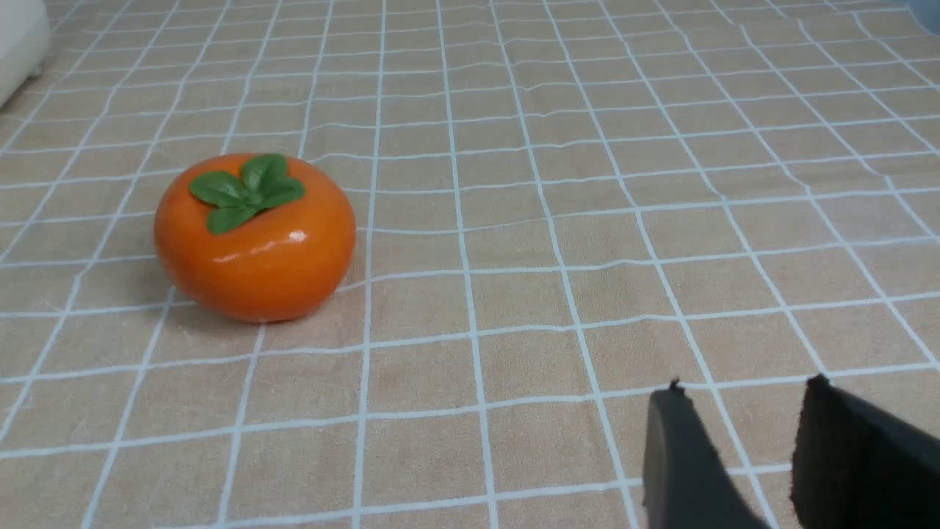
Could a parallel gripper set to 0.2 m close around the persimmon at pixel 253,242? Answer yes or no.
yes
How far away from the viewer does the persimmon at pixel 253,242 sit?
Roughly 27.9 cm from the viewpoint.
